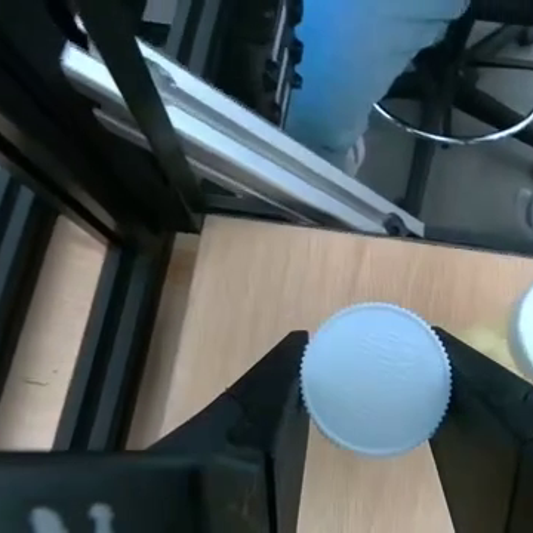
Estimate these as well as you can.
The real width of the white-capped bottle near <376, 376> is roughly 26 millimetres.
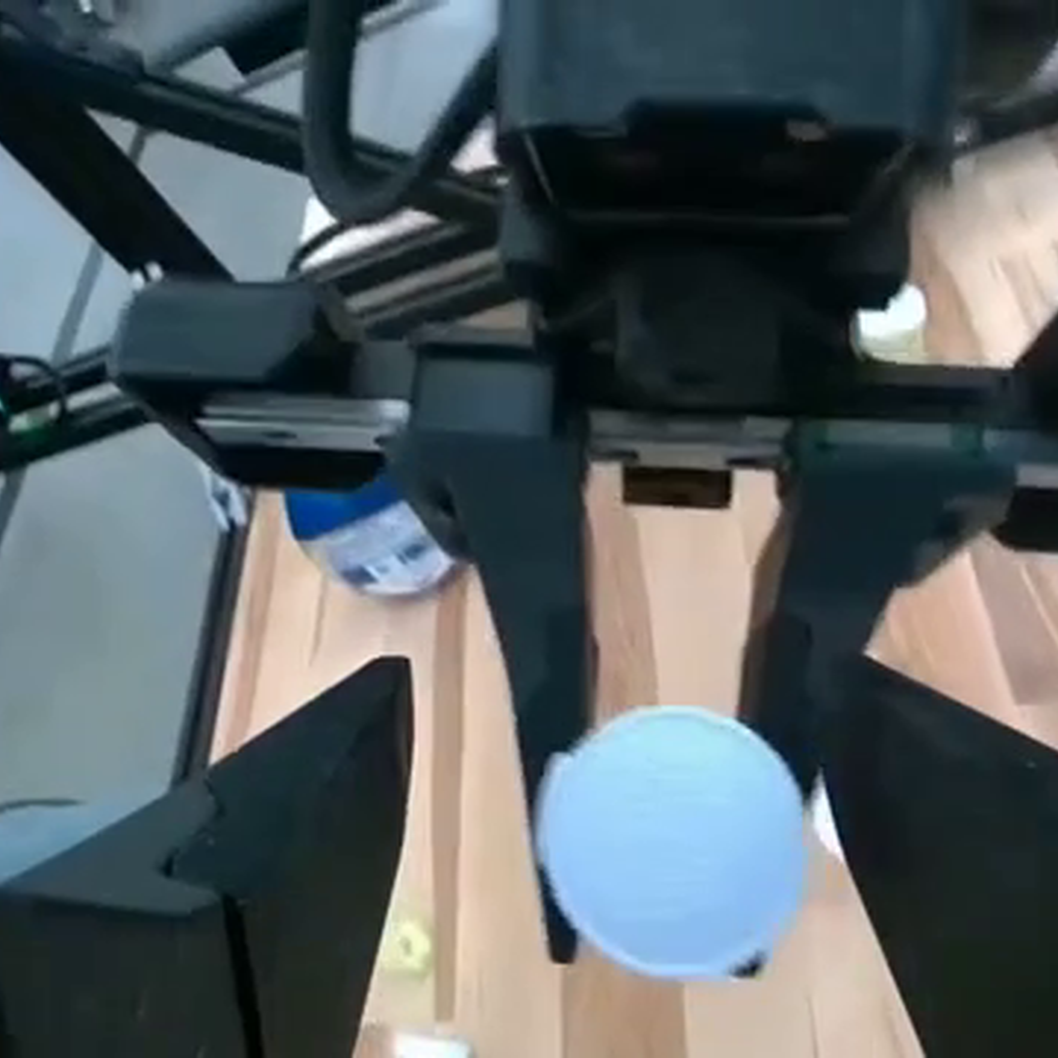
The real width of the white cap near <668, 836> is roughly 27 millimetres.
